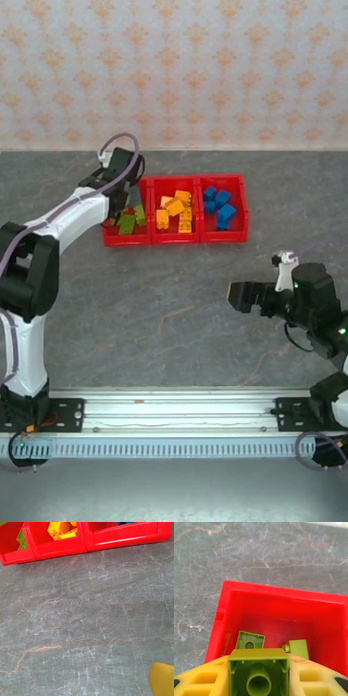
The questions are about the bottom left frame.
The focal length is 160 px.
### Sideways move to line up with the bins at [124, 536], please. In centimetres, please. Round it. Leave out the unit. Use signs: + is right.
+8

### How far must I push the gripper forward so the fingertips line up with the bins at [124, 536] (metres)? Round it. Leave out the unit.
0.19

